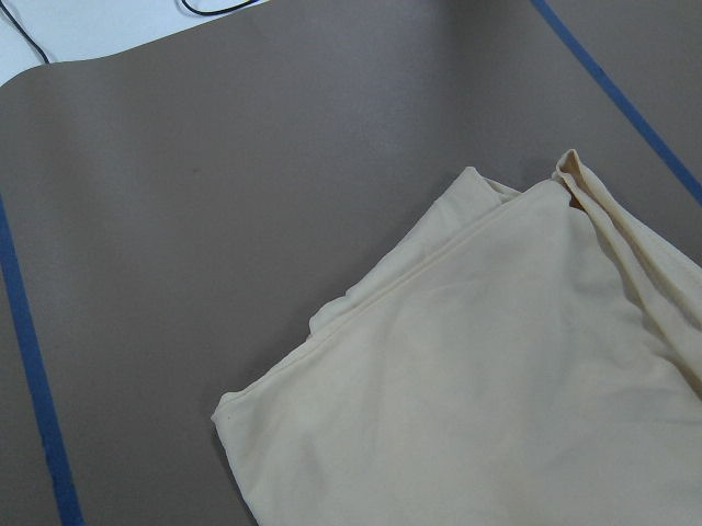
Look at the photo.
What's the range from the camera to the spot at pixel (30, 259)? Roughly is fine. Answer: 30cm
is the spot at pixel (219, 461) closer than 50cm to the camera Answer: yep
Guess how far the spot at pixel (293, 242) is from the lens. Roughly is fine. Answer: 30cm
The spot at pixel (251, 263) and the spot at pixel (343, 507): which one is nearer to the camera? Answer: the spot at pixel (343, 507)
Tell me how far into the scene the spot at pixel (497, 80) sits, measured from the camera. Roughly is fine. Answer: 35cm
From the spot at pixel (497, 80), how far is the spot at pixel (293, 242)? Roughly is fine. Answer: 18cm
